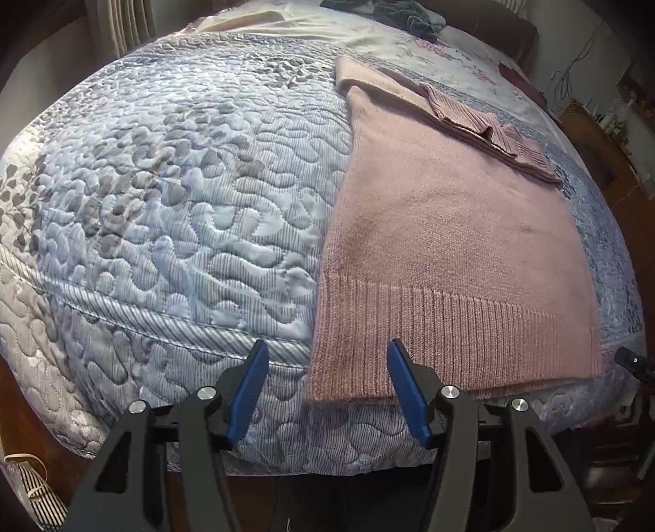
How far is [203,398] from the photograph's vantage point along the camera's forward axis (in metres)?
0.067

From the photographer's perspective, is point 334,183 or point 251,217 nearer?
point 251,217

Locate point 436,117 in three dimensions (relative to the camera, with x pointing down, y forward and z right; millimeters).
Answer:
(-248, 302, 168)

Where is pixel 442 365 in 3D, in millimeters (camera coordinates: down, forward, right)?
(62, 159, 82)

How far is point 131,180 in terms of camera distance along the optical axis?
0.510 ft

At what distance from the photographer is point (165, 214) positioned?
0.153m

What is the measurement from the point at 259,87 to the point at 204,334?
31.3 centimetres

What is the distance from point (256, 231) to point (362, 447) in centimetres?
16.8

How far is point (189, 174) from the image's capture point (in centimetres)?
16.7

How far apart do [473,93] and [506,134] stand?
0.256m

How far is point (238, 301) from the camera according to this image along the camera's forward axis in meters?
0.148

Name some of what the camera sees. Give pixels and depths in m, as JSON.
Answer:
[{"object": "pink knit sweater", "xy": [442, 228], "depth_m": 0.202}, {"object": "ribbed hem", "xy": [450, 339], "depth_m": 0.167}]

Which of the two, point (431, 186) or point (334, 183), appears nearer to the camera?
point (334, 183)

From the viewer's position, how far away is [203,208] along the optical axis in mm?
157

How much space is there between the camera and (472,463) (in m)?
0.042

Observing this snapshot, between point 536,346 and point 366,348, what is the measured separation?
0.192 meters

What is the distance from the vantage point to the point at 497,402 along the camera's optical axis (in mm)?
165

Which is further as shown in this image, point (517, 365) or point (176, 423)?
point (517, 365)
